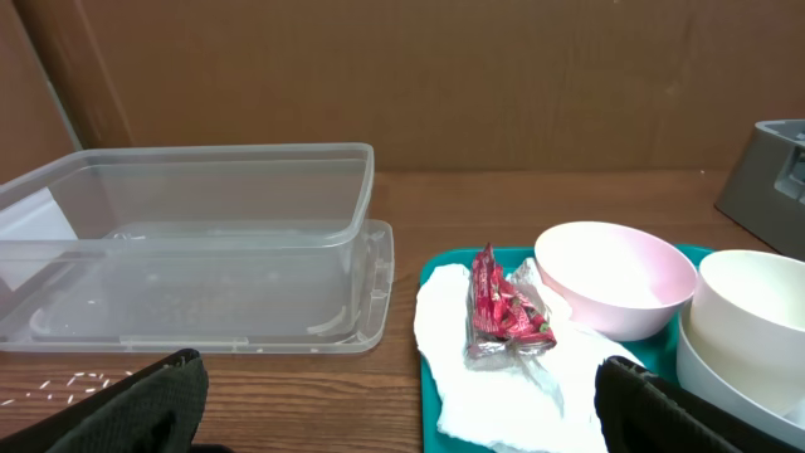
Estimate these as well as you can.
I need to point straight at the white napkin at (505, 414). How much left/right, how much up/down? Measure in centimeters. Roughly is fine. 6 centimeters to the right, 14 centimeters down.
How far off is the whitish cup at (745, 274) from the hand's fingertips? Measure in centimeters. Roughly is fine. 28 centimeters.
Advance the TCP 40 centimeters along its approach direction: would it remain short of the red snack wrapper? No.
Is the red snack wrapper on the gripper's right or left side? Right.
